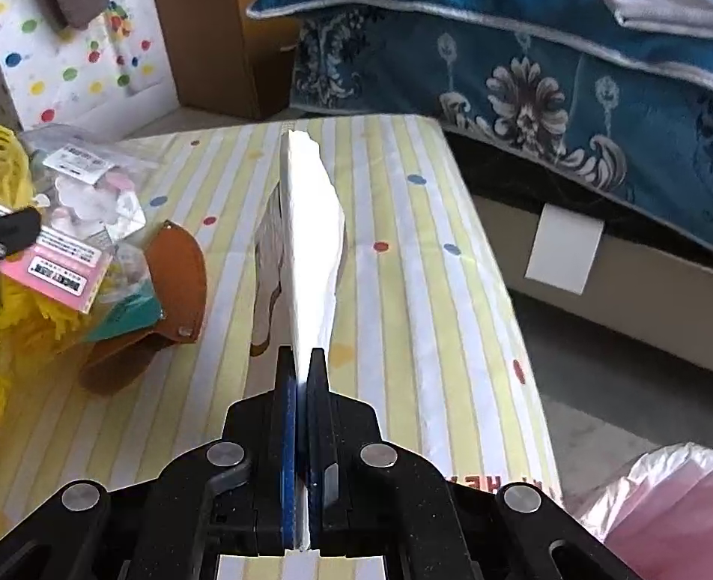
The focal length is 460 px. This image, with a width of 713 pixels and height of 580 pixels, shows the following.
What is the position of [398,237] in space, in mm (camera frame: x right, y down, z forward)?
(26, -33, 287)

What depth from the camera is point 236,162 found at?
0.371 metres

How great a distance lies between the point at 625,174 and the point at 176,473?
0.493m

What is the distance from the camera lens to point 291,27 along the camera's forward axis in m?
1.319

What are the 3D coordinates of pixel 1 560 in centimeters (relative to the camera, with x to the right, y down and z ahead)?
(-5.0, 4.2, 4.4)

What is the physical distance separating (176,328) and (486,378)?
15.6cm

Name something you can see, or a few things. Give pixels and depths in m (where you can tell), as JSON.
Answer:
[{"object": "pink-lined trash bin", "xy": [706, 536]}, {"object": "bed", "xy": [631, 40], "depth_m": 0.315}, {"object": "packet", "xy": [55, 258], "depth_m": 0.184}]

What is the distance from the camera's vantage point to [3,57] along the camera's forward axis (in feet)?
3.101

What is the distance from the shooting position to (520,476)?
0.183 meters

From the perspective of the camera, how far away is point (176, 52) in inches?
55.13

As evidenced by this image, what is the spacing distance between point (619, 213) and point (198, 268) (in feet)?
1.484

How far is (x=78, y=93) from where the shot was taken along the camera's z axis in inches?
47.72

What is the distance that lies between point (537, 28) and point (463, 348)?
1.056 ft

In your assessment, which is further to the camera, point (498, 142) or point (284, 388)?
point (498, 142)

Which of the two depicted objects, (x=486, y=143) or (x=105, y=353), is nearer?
(x=105, y=353)

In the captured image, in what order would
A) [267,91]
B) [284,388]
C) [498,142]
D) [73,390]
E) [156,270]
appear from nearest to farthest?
1. [284,388]
2. [73,390]
3. [156,270]
4. [498,142]
5. [267,91]

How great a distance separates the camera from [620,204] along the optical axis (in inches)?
18.03

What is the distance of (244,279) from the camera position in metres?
0.266
